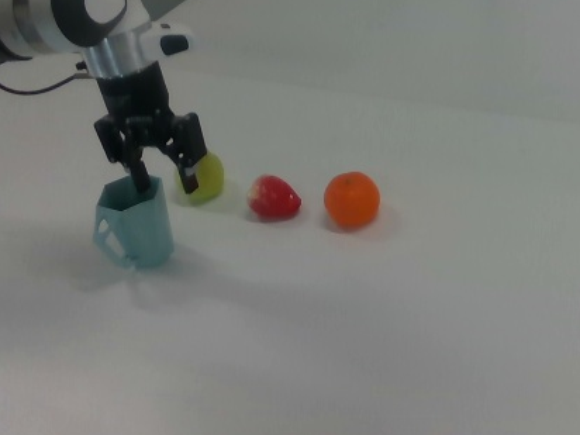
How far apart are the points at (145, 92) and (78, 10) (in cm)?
16.3
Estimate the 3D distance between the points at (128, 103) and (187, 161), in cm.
9.9
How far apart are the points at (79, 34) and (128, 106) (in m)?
0.15
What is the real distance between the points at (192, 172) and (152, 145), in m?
0.06
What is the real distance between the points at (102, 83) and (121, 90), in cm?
3.0
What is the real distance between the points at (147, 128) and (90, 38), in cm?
17.1
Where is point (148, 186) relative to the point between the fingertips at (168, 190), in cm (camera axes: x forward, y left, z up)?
1.7, 3.0, 0.4
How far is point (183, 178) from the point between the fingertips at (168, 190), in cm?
4.9
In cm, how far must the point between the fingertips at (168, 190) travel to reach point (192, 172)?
5.4
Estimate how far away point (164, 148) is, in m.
1.04
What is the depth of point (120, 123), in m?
1.06
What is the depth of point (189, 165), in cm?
105.2
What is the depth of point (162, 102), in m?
1.03
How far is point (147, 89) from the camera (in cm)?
100.8
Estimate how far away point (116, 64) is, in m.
0.98
